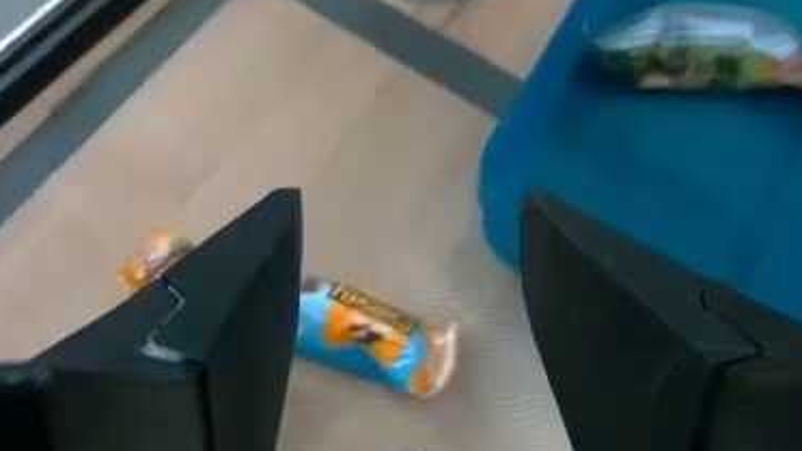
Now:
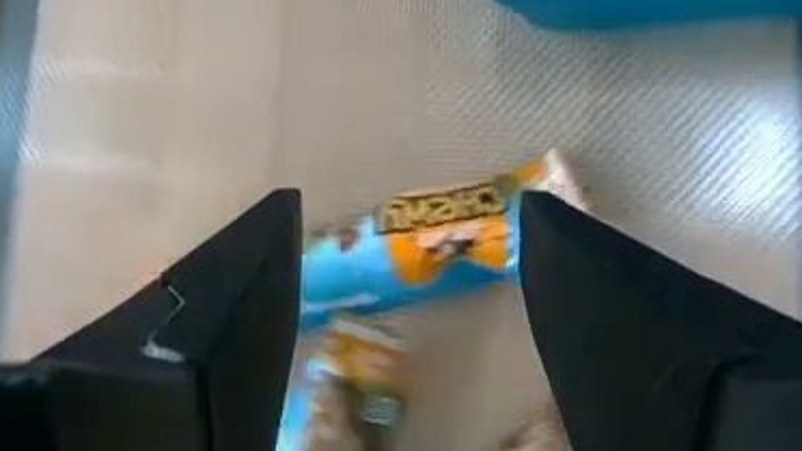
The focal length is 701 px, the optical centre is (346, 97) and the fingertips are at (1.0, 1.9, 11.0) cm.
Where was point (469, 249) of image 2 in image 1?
[374, 342]
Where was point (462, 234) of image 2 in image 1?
[377, 327]
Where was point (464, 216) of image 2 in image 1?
[384, 319]
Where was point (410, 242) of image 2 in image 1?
[344, 313]
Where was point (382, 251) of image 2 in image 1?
[324, 309]
